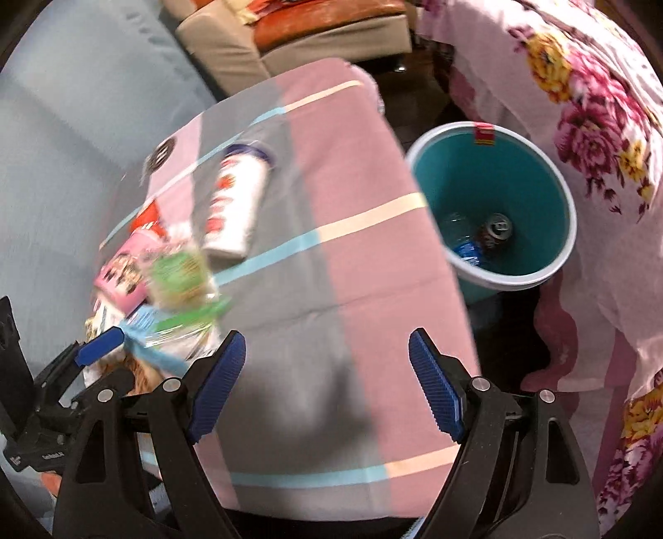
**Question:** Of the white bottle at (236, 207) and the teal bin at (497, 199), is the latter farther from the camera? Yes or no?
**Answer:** yes

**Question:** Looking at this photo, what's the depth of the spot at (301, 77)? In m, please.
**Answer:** It's 0.319 m away.

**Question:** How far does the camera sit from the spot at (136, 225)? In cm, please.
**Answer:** Estimated at 26.0 cm.

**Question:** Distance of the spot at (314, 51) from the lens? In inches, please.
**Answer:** Close to 30.5 in.

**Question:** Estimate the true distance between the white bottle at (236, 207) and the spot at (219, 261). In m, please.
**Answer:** Close to 0.069 m.

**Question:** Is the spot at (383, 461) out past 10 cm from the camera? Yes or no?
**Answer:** yes

